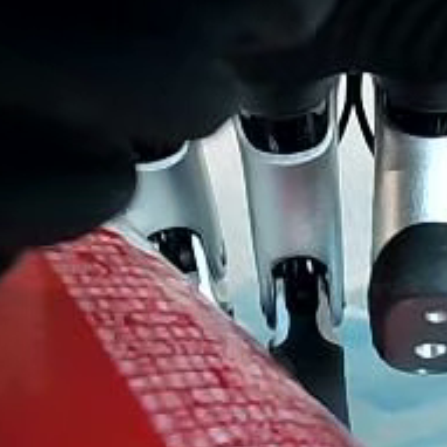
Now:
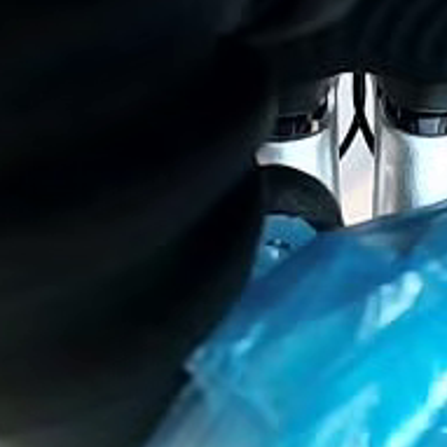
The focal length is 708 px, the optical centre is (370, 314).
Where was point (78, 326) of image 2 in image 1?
on the gripper
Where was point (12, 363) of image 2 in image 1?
on the gripper
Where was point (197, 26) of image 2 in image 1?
on the gripper
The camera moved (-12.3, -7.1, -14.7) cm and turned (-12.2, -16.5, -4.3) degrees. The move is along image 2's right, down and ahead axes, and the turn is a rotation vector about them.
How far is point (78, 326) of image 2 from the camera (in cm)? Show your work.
In image 1: it moves with the camera, so can't triangulate
Depth by eye ≈ 7.2 cm
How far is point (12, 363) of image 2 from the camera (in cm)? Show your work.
In image 1: it moves with the camera, so can't triangulate
Depth by eye ≈ 7.4 cm
